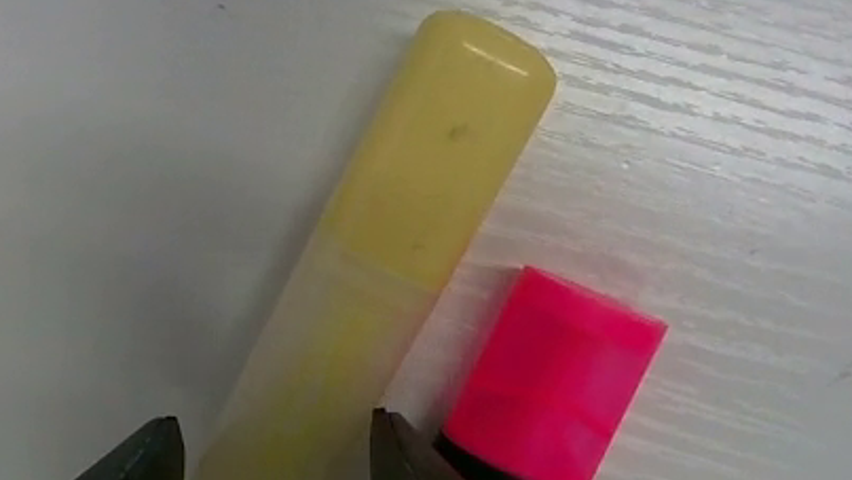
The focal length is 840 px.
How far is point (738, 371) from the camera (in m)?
0.15
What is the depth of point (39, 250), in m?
0.16
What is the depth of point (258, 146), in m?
0.15
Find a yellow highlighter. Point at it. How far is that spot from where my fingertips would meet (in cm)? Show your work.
Where the fingertips would meet: pixel (275, 433), depth ≈ 14.9 cm
Yellow highlighter: pixel (466, 98), depth ≈ 13.0 cm
Ahead = object depth - fingertip depth = 13.0 - 14.9 = -1.9 cm
Right of the fingertips ≈ 3.0 cm
Down from the fingertips ≈ -5.4 cm
Distance = √(ahead² + right² + down²) = √((-1.9)² + 3.0² + (-5.4)²) = 6.5 cm
